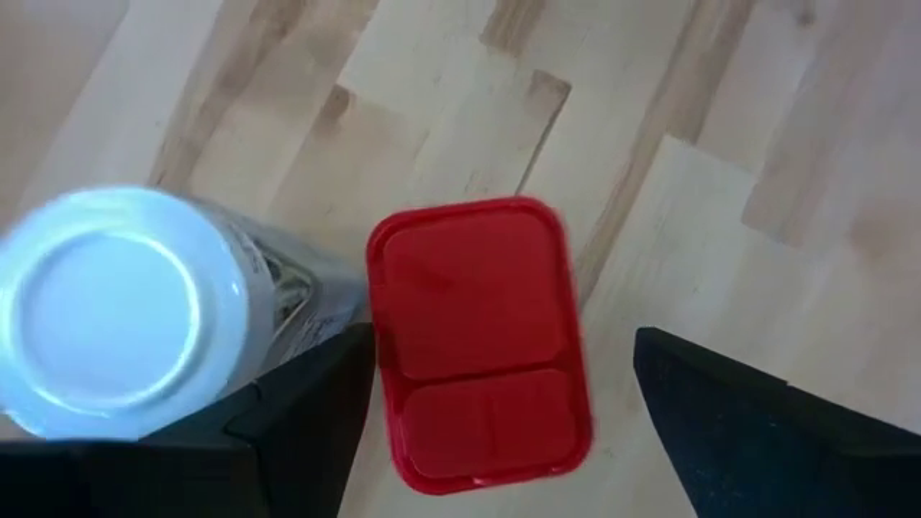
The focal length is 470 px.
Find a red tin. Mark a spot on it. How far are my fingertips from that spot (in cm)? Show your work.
Where the fingertips would meet: pixel (507, 345), depth ≈ 11.0 cm
Red tin: pixel (479, 338), depth ≈ 10.5 cm
Forward = object depth − fingertip depth = 10.5 − 11.0 = -0.5 cm
Right of the fingertips ≈ -0.7 cm
Down from the fingertips ≈ -0.2 cm
Straight-line distance = √(forward² + right² + down²) = √((-0.5)² + (-0.7)² + (-0.2)²) = 0.9 cm
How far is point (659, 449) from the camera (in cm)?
18.7
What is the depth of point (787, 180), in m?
0.196
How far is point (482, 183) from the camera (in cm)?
19.0
